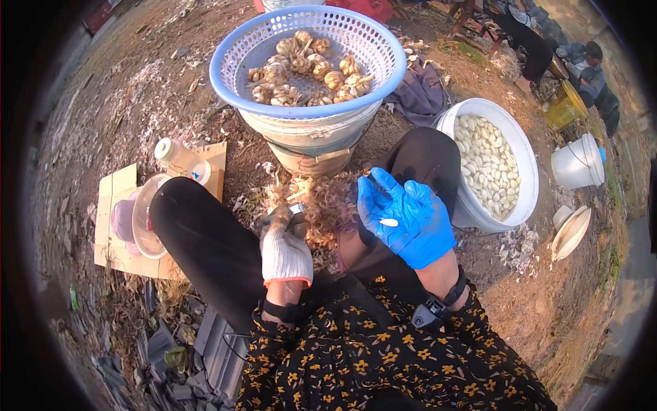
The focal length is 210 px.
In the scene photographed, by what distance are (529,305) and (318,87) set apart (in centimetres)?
141.2

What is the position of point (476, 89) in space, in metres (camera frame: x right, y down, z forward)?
(0.737, -0.666, 0.873)

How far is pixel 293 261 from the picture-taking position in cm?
31.7

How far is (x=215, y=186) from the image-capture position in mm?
591

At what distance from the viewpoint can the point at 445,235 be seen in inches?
9.26

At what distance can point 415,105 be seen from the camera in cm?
72.3

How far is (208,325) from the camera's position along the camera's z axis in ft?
1.616

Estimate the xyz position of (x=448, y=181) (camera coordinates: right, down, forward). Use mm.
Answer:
(162, -42, 303)

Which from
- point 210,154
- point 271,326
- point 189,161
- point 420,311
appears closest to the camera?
point 420,311

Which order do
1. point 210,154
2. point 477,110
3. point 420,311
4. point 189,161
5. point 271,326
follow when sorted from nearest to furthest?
point 420,311 → point 271,326 → point 477,110 → point 189,161 → point 210,154

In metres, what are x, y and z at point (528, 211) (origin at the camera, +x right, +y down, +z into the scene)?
(0.441, 0.010, 0.363)

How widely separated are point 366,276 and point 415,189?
21.4 cm

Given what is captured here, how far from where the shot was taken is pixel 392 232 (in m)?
0.270

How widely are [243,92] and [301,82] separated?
127 mm

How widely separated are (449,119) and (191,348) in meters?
1.043

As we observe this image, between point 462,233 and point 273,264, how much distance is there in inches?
27.25

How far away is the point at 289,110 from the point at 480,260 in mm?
857

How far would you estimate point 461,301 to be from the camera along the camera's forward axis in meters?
0.255

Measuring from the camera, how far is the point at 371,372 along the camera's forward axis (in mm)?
175

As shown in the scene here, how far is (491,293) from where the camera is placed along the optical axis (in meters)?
0.698

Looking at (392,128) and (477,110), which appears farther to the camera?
(392,128)

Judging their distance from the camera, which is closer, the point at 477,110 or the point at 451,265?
the point at 451,265

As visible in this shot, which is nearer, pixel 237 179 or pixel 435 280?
pixel 435 280
